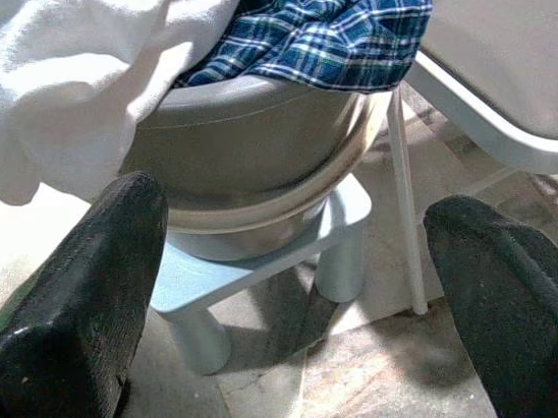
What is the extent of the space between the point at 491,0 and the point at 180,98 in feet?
1.59

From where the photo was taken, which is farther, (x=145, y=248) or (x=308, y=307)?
(x=308, y=307)

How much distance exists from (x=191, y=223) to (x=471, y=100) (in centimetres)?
32.3

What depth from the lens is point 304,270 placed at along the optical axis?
0.78 meters

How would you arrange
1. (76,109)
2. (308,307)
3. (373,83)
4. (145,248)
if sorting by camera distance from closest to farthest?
(145,248), (76,109), (373,83), (308,307)

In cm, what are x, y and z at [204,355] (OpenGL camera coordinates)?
(-11.6, -22.7, -63.6)

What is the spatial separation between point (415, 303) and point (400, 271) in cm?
7.7

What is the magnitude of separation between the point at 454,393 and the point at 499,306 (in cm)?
69.8

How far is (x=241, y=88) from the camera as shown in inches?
7.63

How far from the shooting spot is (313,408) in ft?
2.18

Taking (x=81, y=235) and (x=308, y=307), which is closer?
(x=81, y=235)

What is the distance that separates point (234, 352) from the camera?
2.336 feet

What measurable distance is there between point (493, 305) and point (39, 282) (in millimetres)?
78

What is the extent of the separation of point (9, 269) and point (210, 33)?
0.81 meters

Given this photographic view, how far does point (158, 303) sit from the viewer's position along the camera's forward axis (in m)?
0.46

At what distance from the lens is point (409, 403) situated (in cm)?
66.5

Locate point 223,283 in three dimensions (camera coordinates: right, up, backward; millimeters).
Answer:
(-64, -85, -470)

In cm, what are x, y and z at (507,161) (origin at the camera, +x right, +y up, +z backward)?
(23.5, 4.9, -42.9)

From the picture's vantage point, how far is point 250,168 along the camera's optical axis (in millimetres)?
271

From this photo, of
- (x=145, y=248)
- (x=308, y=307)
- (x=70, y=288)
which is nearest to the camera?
(x=70, y=288)

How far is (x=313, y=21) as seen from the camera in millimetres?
213

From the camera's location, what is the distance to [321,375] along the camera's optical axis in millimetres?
690

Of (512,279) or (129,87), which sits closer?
(512,279)
